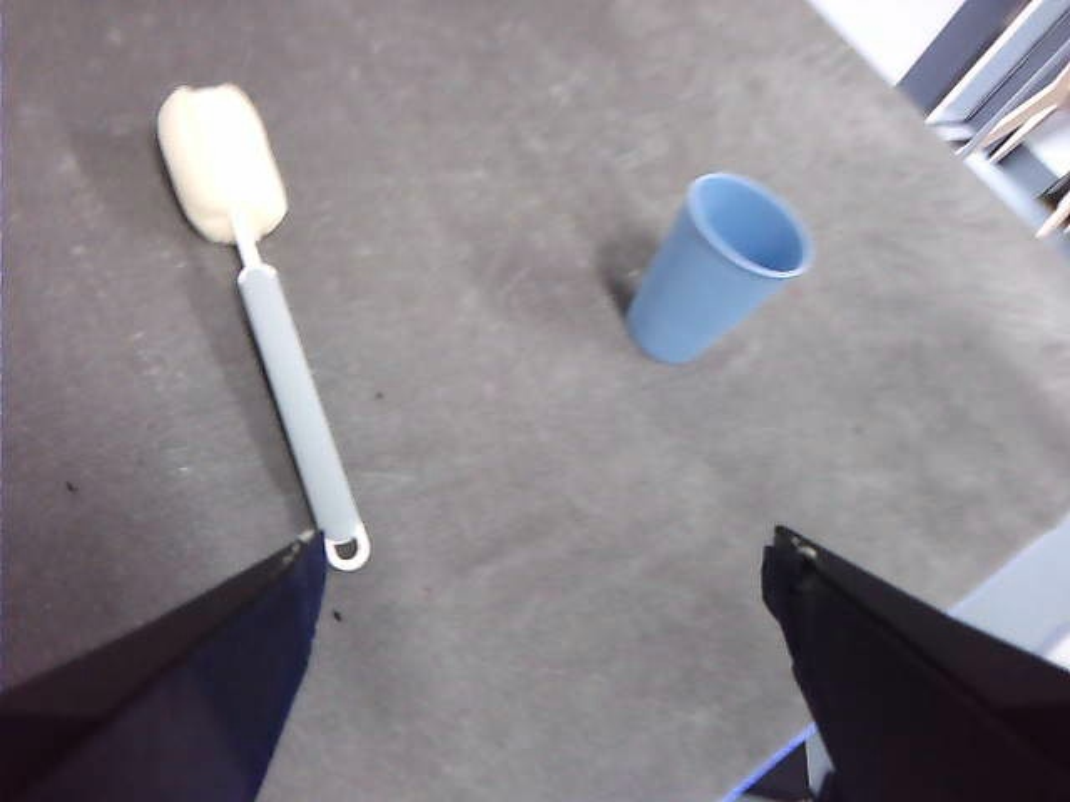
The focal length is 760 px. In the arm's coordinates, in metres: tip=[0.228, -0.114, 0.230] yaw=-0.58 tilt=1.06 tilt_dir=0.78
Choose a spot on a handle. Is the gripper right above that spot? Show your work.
Handle: at (328, 493)
Going straight down, the gripper lands: below the picture
Gap right in the picture: about -0.029 m
Gap up in the picture: about 0.123 m
Picture right, in the arm's axes = (cos(yaw), sin(yaw)) = (cos(-0.58), sin(-0.58)) = (0.836, -0.548)
Picture up, in the arm's axes = (-sin(yaw), cos(yaw)) = (0.548, 0.836)
Move = gap right * picture right + gap up * picture up = -0.029 * (0.836, -0.548) + 0.123 * (0.548, 0.836) = (0.043, 0.119) m
Goal = tip + move = (0.228, -0.114) + (0.043, 0.119) = (0.271, 0.005) m
Distance to move = sqrt(0.043^2 + 0.119^2) = 0.127 m
Lined up (within 0.02 m)? 0.127 >= 0.02, so no
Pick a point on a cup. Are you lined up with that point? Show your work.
Cup: at (696, 293)
Going straight down, the gripper lands: below the picture
Gap right in the picture: about 0.155 m
Gap up in the picture: about 0.275 m
Picture right, in the arm's axes = (cos(yaw), sin(yaw)) = (cos(-0.58), sin(-0.58)) = (0.836, -0.548)
Picture up, in the arm's axes = (-sin(yaw), cos(yaw)) = (0.548, 0.836)
Move = gap right * picture right + gap up * picture up = 0.155 * (0.836, -0.548) + 0.275 * (0.548, 0.836) = (0.280, 0.145) m
Goal = tip + move = (0.228, -0.114) + (0.280, 0.145) = (0.508, 0.031) m
Distance to move = sqrt(0.280^2 + 0.145^2) = 0.315 m
Lined up (within 0.02 m)? 0.315 >= 0.02, so no
